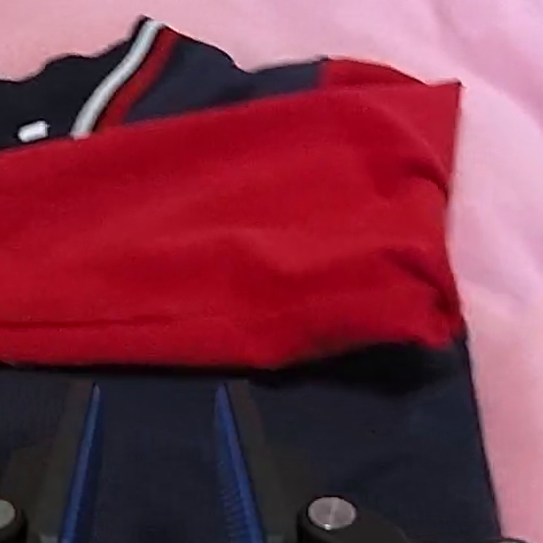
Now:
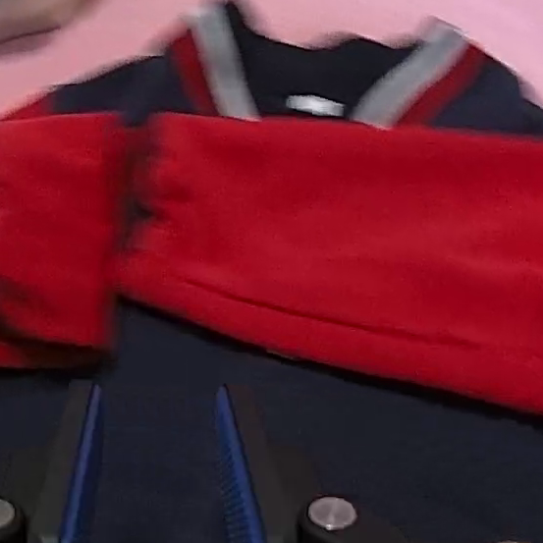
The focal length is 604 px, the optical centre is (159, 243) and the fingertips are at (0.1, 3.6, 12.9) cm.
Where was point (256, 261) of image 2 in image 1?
out of view
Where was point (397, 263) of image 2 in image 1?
[95, 260]
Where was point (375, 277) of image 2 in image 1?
[85, 276]
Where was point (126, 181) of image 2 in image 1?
out of view
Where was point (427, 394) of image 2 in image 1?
[143, 371]
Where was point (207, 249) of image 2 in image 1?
out of view
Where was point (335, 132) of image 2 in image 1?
[42, 153]
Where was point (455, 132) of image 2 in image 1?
[146, 122]
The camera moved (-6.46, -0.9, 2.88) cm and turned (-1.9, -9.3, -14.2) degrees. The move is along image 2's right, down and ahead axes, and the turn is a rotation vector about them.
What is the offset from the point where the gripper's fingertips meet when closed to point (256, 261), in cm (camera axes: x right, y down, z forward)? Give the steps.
Match in image 1: out of view, so can't triangulate
Depth by eye: about 20.4 cm
Right of the camera = (x - centre x) * depth / focal length = (256 - 159) * 20.4 / 604 = 3.3 cm
Down from the camera = (y - centre y) * depth / focal length = (261 - 243) * 20.4 / 604 = 0.6 cm
Offset = (right, down, depth) - fingertips = (3.3, 0.6, 20.4) - (0.1, 3.6, 12.9) = (3.2, -3.0, 7.5) cm
If I closed now, would that point be between the fingertips? no
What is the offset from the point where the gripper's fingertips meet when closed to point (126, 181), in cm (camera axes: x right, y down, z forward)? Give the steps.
Match in image 1: out of view, so can't triangulate
Depth by eye: about 23.1 cm
Right of the camera = (x - centre x) * depth / focal length = (126 - 159) * 23.1 / 604 = -1.3 cm
Down from the camera = (y - centre y) * depth / focal length = (181 - 243) * 23.1 / 604 = -2.4 cm
Offset = (right, down, depth) - fingertips = (-1.3, -2.4, 23.1) - (0.1, 3.6, 12.9) = (-1.4, -6.0, 10.2) cm
If I closed now, would that point be between the fingertips? no
